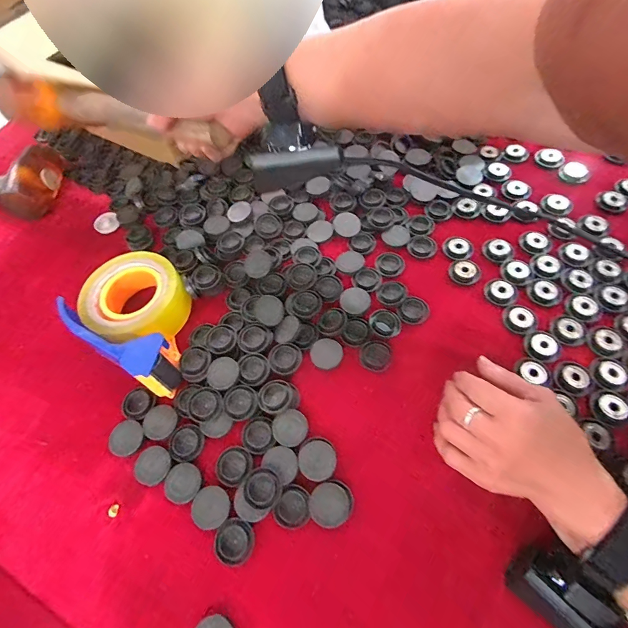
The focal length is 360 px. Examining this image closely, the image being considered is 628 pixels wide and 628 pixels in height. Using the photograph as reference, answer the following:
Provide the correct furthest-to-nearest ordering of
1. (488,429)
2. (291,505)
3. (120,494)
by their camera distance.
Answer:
(120,494), (291,505), (488,429)

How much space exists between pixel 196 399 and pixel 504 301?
33.4cm

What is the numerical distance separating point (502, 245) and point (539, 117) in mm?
226

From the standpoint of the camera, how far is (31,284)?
1.531ft

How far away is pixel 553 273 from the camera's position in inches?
15.61

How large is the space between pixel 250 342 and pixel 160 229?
0.215 metres

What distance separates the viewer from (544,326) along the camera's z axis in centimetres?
37.0

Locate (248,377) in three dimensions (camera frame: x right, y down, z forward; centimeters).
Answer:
(-6.5, 6.3, 36.0)

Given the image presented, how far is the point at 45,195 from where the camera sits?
1.730 feet

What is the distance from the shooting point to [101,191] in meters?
0.535

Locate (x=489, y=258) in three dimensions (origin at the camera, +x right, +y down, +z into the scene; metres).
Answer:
(0.201, -0.063, 0.416)

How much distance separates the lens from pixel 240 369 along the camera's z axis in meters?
0.364

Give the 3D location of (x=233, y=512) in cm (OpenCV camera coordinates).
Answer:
(-6.9, 17.0, 31.1)

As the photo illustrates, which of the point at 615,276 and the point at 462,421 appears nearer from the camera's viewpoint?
the point at 462,421

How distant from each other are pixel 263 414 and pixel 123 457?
138 mm

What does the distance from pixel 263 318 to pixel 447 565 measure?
272mm

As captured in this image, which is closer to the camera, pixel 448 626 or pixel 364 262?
pixel 448 626

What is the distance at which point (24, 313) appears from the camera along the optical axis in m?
0.446

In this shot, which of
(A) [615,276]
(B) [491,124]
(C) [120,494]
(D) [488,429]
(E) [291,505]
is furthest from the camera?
(A) [615,276]

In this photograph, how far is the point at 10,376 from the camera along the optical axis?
16.14 inches

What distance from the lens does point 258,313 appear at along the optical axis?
0.394m

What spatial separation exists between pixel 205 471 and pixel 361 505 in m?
0.143
